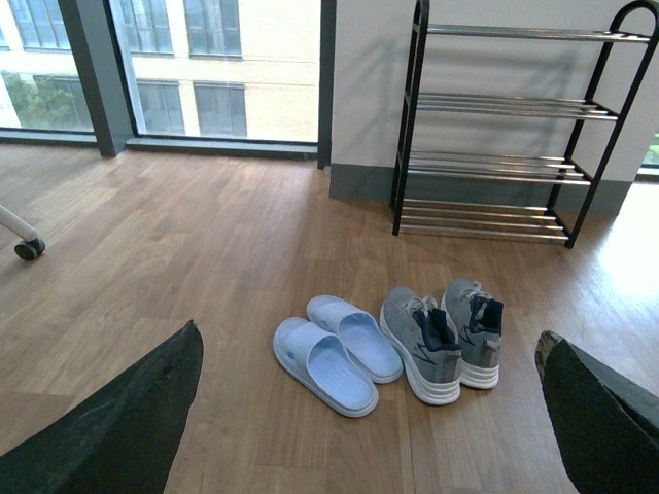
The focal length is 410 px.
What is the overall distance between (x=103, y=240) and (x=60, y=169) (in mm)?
684

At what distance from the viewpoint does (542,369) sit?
98 mm

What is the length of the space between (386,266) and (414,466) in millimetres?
506

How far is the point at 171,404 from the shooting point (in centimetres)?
8.4

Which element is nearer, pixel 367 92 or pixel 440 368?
pixel 440 368

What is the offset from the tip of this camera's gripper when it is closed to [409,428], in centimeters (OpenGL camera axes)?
(12.0, -26.0, -55.3)

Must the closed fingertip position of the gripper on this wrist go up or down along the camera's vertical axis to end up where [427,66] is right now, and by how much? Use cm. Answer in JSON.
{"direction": "up", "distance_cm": 51.2}

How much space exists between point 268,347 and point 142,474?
0.733 m

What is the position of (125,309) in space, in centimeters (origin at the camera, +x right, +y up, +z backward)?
(-43.9, -12.2, -88.1)

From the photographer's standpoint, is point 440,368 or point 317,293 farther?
point 317,293

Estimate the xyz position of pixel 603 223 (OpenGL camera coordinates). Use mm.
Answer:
(816, 86, -1207)

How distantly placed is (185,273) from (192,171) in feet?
2.252

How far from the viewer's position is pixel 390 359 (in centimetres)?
74.8

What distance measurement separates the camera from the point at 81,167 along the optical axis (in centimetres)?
159.5

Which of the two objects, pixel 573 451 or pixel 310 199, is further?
pixel 310 199

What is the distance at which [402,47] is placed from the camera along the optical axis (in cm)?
106.5

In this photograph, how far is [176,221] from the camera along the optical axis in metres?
1.222

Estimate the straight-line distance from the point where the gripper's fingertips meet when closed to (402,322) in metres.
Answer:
0.694

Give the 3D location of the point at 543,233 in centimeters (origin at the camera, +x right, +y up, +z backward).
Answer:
(77.8, 7.2, -148.3)

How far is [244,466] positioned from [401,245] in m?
0.687

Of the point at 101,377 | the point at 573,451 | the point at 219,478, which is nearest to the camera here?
the point at 573,451

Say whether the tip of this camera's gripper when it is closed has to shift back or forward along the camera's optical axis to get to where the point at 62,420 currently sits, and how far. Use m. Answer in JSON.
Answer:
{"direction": "back", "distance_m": 0.035}

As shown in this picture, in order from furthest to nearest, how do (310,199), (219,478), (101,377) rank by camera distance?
(310,199) > (101,377) > (219,478)

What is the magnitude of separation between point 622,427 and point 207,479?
2.074ft

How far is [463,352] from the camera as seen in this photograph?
28.88 inches

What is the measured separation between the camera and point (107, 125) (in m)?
1.678

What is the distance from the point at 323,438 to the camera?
63.4cm
